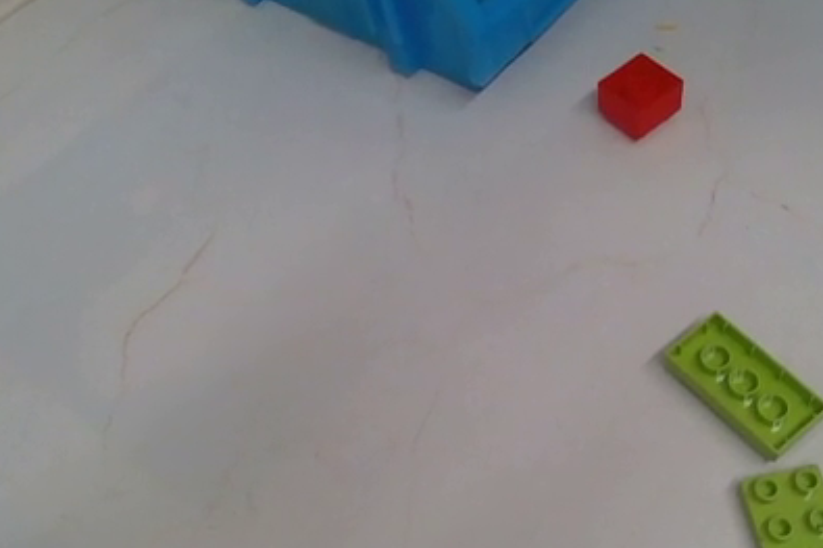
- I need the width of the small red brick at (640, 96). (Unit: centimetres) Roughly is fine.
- Looks like 4 centimetres.
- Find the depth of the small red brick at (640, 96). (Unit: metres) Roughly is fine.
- Roughly 0.41 metres.
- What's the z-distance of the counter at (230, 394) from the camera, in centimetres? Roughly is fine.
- It's 39 centimetres away.
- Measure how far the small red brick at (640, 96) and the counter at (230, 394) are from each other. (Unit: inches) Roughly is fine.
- roughly 10 inches
